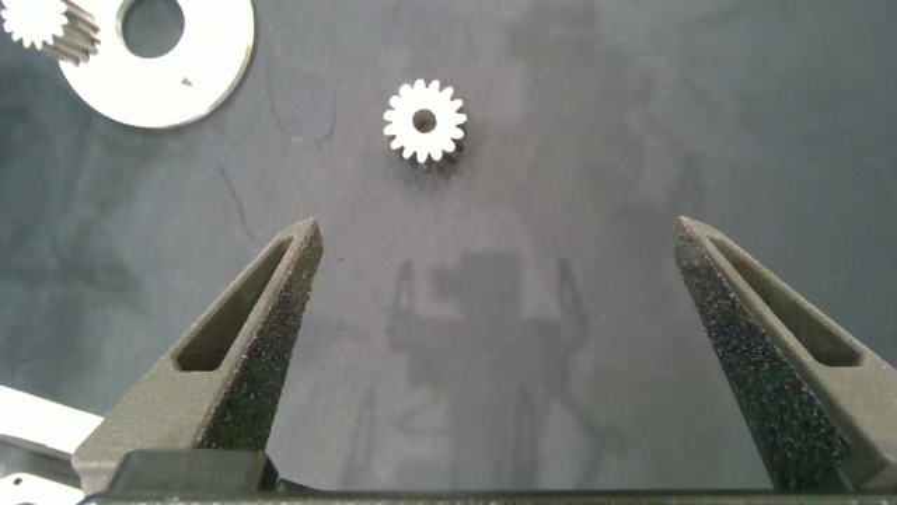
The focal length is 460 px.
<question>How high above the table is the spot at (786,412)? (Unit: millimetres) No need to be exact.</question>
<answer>approx. 224 mm</answer>
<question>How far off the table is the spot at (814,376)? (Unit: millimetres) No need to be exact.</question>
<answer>approx. 229 mm</answer>
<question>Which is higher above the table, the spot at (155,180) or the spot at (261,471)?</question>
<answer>the spot at (261,471)</answer>
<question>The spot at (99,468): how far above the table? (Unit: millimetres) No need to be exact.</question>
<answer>approx. 248 mm</answer>
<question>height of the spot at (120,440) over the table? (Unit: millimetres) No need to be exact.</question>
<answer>approx. 245 mm</answer>
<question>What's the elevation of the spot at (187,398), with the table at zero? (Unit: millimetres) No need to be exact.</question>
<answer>approx. 238 mm</answer>
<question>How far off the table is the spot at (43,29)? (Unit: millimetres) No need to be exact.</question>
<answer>approx. 34 mm</answer>
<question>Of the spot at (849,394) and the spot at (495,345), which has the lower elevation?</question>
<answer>the spot at (495,345)</answer>
